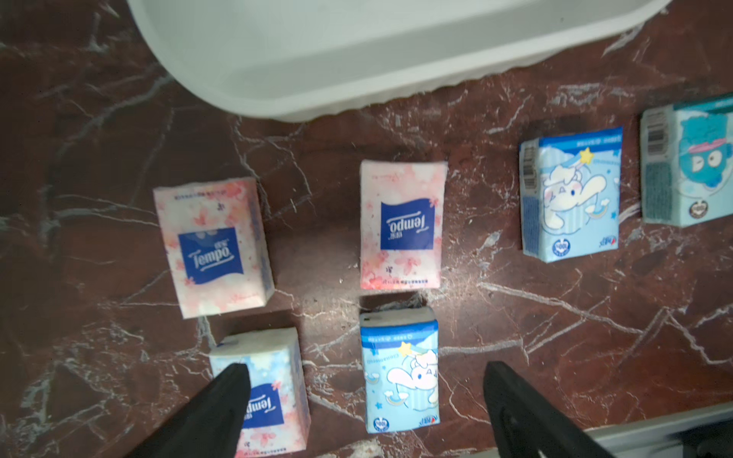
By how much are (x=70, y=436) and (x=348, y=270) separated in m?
0.244

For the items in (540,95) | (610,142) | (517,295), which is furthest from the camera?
(517,295)

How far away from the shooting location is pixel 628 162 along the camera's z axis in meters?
0.187

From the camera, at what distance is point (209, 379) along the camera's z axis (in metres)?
0.194

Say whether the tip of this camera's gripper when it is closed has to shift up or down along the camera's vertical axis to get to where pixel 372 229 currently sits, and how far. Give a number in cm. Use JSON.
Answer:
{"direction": "up", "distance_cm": 4.9}

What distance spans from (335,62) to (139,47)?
0.123 meters

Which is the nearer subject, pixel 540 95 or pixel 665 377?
pixel 540 95

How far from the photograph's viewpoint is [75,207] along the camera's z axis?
0.562 feet

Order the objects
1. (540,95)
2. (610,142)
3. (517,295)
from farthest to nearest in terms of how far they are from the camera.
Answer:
(517,295), (540,95), (610,142)

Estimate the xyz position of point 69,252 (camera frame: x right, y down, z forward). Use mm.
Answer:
(-204, 16, 176)

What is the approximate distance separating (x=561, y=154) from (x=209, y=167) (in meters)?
0.224

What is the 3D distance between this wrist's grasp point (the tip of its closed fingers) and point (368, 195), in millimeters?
90

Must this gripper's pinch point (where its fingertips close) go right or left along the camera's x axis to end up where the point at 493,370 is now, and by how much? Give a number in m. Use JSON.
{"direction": "right", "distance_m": 0.044}

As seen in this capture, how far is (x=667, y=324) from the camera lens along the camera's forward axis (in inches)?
8.19

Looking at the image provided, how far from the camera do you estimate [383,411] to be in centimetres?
17.3

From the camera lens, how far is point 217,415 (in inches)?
2.97

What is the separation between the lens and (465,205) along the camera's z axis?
185mm

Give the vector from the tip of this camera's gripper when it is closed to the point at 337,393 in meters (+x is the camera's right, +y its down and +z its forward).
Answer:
(-0.023, 0.071, 0.106)

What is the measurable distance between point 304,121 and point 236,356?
0.149m

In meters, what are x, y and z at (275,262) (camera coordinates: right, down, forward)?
(-0.065, 0.023, 0.184)

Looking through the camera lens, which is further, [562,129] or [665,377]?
[665,377]

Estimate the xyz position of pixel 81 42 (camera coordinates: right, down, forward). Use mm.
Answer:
(-175, -107, 158)

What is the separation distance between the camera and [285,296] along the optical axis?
0.188 meters

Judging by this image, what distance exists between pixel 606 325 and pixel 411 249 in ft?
0.599

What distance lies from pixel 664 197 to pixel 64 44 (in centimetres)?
39.8

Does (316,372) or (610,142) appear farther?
(316,372)

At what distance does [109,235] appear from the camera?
0.175 metres
